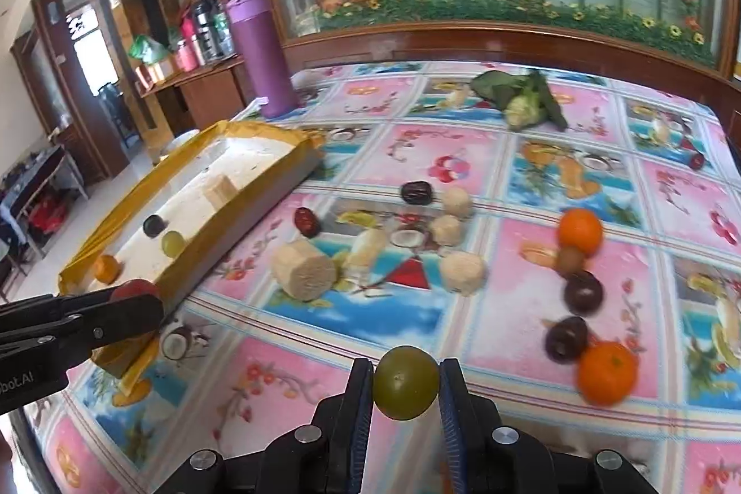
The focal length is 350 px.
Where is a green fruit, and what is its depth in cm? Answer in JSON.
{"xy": [406, 389], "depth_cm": 11.2}
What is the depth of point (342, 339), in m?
0.211
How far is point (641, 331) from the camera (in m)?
0.182
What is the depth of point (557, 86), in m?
0.400
